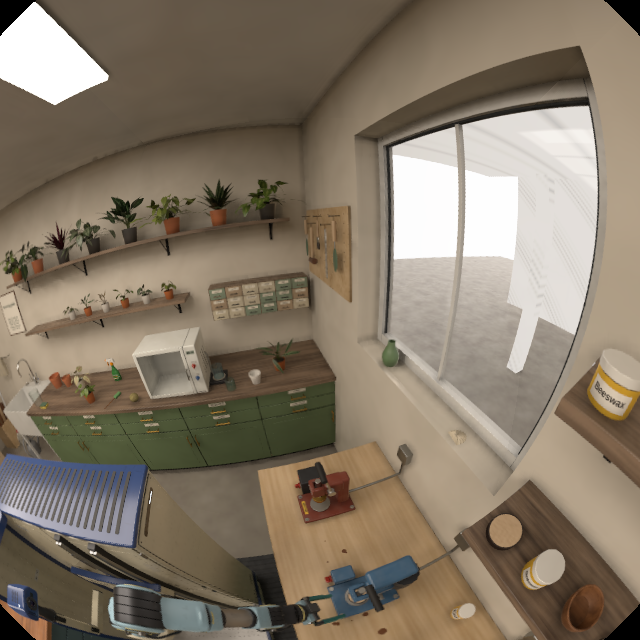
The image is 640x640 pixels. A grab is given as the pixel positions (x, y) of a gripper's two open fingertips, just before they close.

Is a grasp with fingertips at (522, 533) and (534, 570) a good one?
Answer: No

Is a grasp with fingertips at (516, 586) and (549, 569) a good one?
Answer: No

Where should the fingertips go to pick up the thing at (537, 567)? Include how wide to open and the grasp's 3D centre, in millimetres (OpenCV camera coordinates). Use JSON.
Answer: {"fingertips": [[535, 552], [546, 590]], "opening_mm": 90, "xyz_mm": [391, 444, 166]}

